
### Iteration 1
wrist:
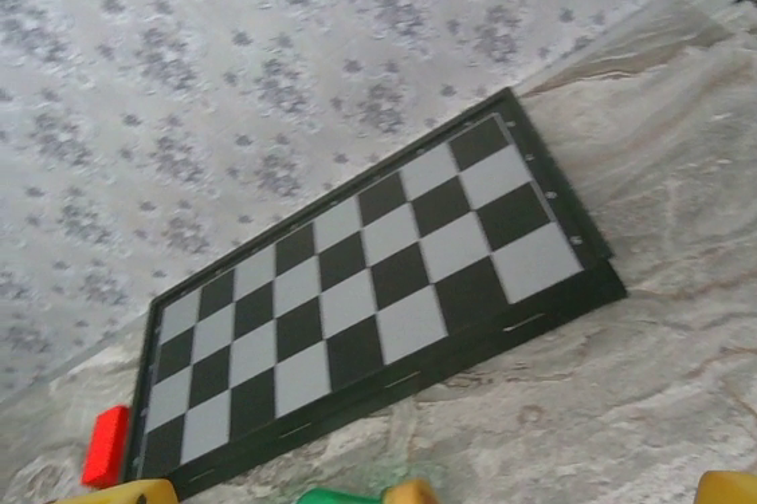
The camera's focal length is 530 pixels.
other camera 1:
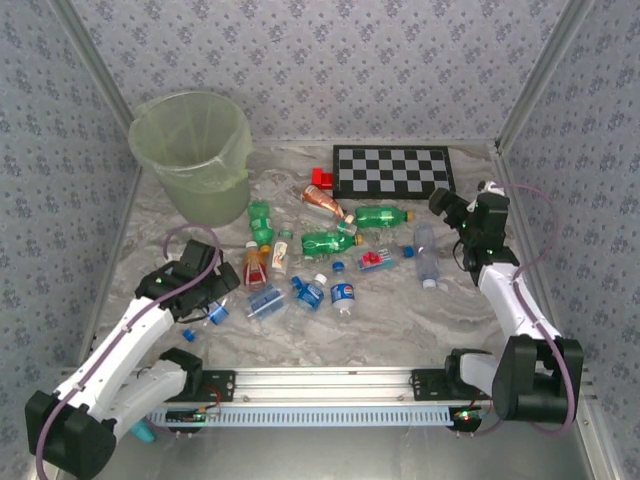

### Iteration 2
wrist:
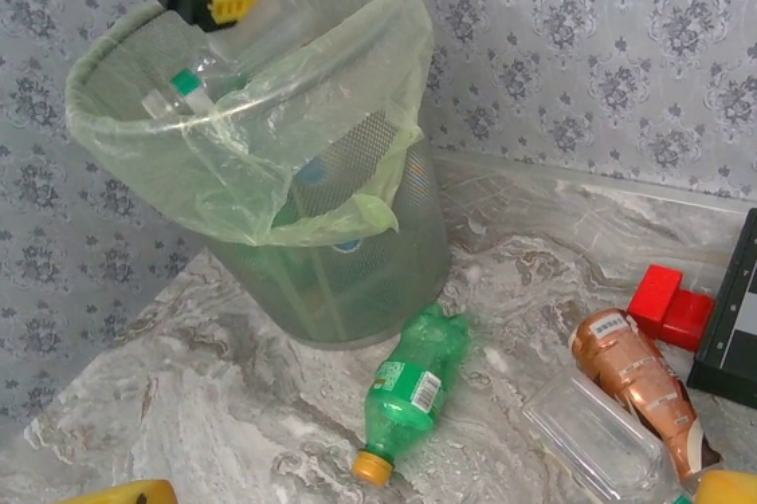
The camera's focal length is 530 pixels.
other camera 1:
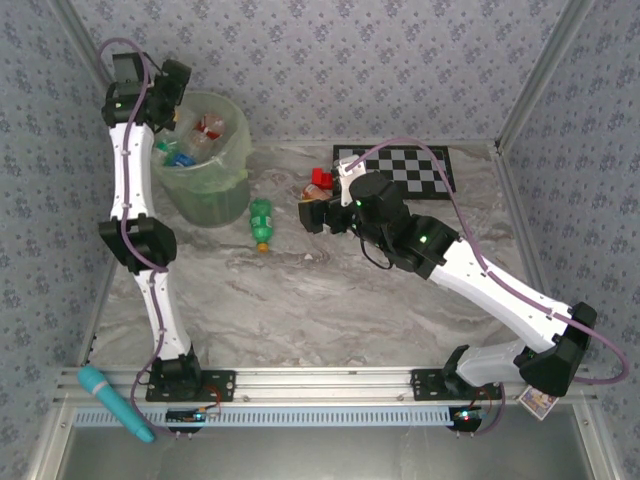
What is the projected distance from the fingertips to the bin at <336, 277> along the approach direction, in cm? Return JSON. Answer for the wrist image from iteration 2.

{"result_cm": 33.9}

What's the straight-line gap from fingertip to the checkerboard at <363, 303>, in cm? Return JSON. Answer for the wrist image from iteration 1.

{"result_cm": 24.9}

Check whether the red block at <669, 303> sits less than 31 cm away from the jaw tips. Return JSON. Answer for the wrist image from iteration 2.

{"result": false}

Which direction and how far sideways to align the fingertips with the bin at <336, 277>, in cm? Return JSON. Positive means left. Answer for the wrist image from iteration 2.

{"left_cm": 7.9}

